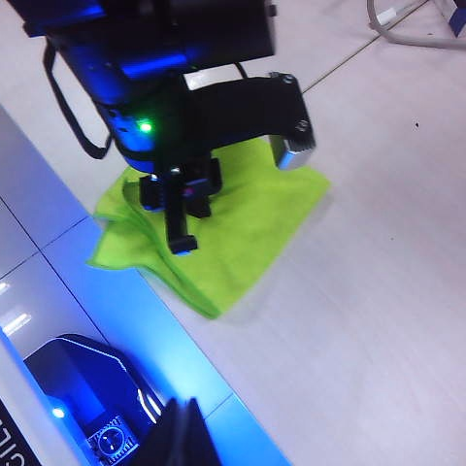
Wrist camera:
Are my finger tips less than 700 mm off from the rag at <247, 223>?
Answer:
Yep.
